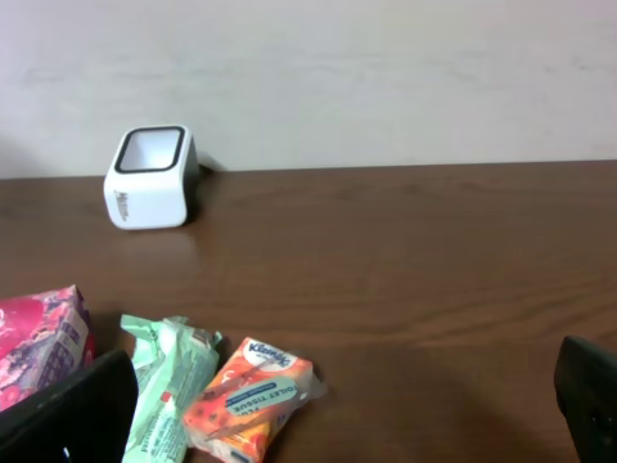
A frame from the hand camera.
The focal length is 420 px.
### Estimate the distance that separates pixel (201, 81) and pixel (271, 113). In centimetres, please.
10.0 centimetres.

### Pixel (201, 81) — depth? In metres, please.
0.560 metres.

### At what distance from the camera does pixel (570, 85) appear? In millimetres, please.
526 millimetres.

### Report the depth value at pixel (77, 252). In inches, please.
18.1 inches.

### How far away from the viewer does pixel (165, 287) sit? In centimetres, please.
39.7 centimetres.

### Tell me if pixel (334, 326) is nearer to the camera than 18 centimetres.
No.

